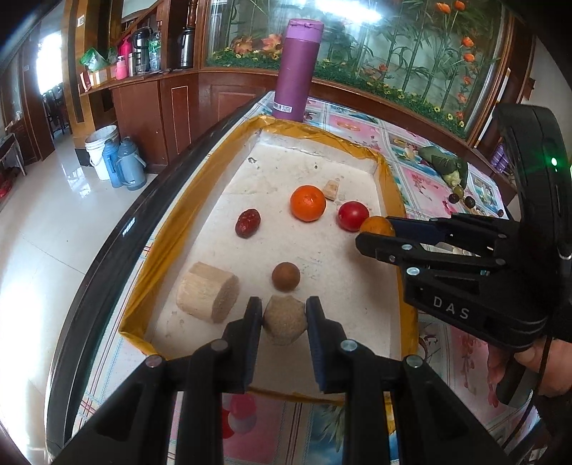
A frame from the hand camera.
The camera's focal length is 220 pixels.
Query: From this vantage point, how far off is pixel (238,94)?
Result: 1041 millimeters.
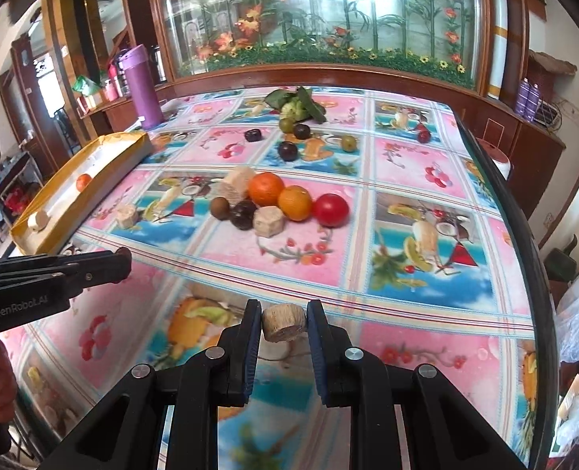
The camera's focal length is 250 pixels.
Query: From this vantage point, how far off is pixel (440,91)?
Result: 889 millimeters.
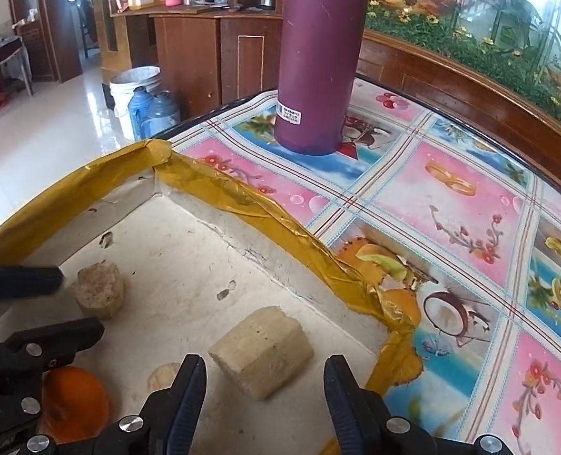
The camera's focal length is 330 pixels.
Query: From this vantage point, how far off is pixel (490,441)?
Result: 57 millimeters.
